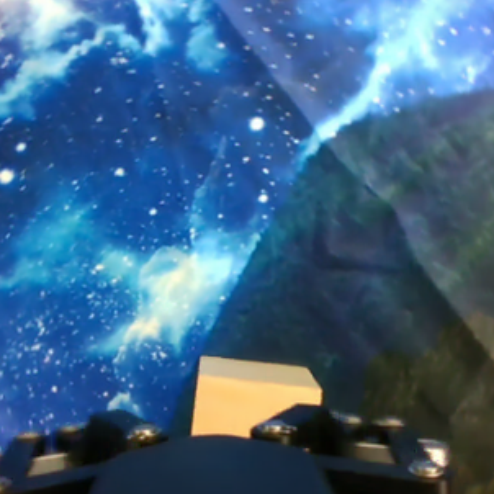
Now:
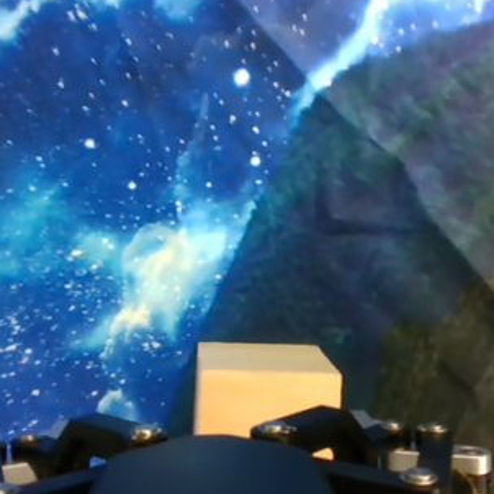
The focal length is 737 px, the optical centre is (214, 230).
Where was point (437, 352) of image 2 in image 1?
[416, 383]
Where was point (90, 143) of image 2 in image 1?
[120, 171]
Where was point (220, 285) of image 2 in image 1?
[223, 306]
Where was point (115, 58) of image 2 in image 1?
[148, 99]
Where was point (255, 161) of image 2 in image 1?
[263, 198]
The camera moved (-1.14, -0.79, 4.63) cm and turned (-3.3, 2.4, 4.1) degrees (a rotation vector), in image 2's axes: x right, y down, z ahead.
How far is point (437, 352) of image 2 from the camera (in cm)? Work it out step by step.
In image 1: (416, 383)
Lens distortion: small
Without the rotation = (416, 383) rotated by (3.3, -2.4, -4.1) degrees = (390, 324)
Parallax in x = 390 - 437 = -47 px
Pixels from centre = 390 - 214 = 176 px
Depth = (focal length * move right - pixels from centre * move ahead) / parallax = (737 * (-1.14) - 176 * 4.63) / (-47) = (-840.18 - 814.88) / (-47) = -1655.06 / (-47) = 35.2 cm
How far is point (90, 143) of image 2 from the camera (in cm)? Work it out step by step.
In image 1: (120, 171)
Lens distortion: small
Without the rotation = (120, 171) rotated by (3.3, -2.4, -4.1) degrees = (82, 136)
Parallax in x = 82 - 90 = -8 px, too small to triangulate
Depth ~ 32.9 cm
